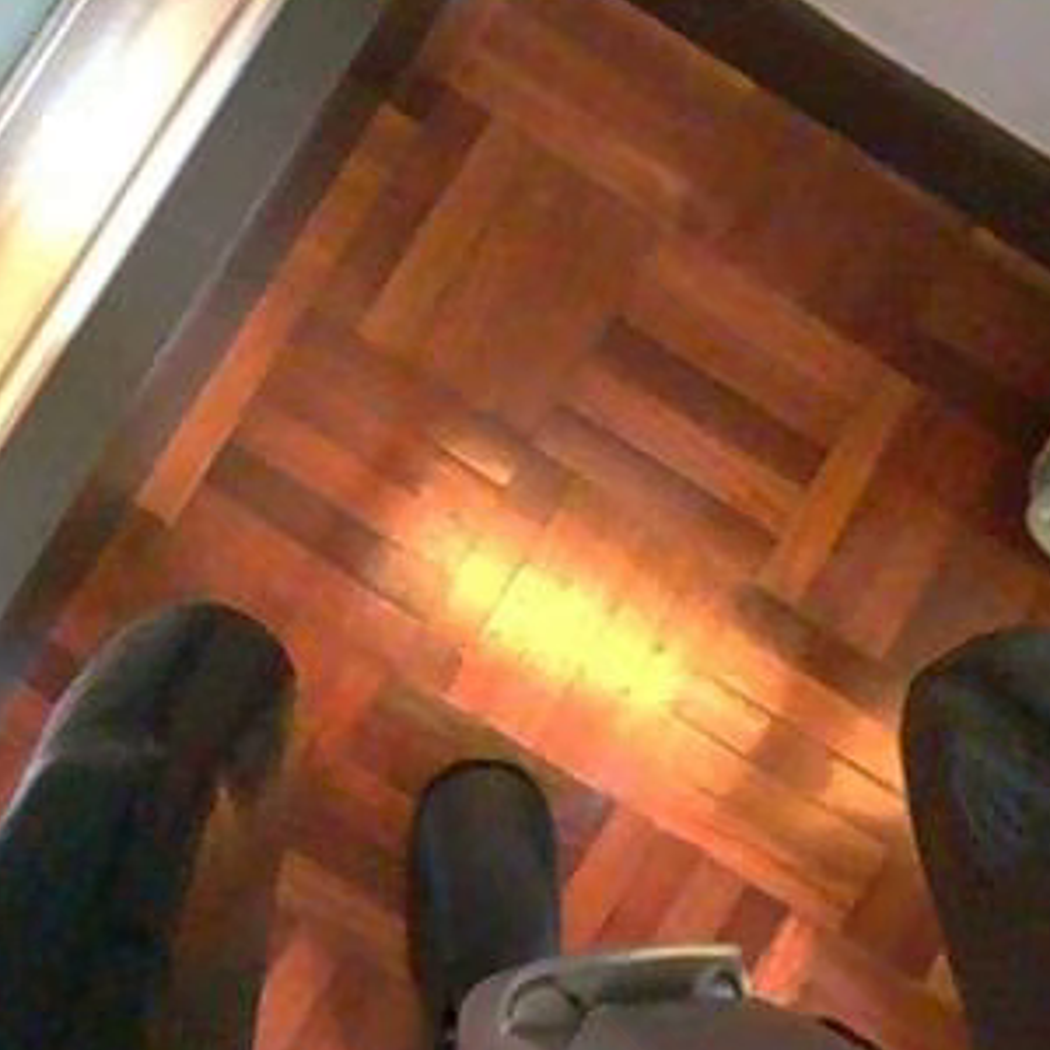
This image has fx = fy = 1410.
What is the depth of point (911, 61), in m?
0.65
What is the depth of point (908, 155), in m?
0.68
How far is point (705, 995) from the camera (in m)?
0.33
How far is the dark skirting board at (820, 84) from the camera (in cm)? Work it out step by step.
Real span ≈ 4.1 cm
Edge pixels: (803, 112), (852, 35)
Span in the image = sqrt((852 - 803)^2 + (112 - 35)^2) = 91 px
Distance = focal length * real span / span in the image = 1410 * 4.1 / 91 = 63.5 cm
